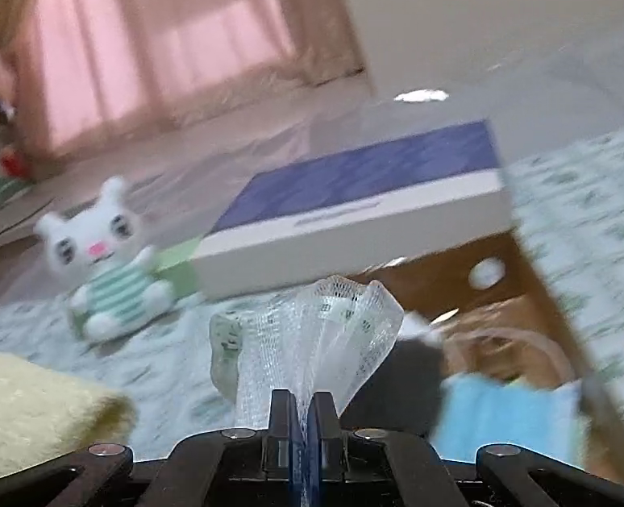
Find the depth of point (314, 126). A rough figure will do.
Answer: Around 51 inches.
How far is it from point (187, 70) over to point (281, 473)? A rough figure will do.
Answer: Around 87 inches.
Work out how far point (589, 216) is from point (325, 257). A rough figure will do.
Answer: Around 11 inches.
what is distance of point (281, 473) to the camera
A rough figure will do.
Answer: Around 4 inches.
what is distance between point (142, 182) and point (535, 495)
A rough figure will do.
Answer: Around 59 inches.
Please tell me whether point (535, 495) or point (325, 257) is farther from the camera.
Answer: Point (325, 257).
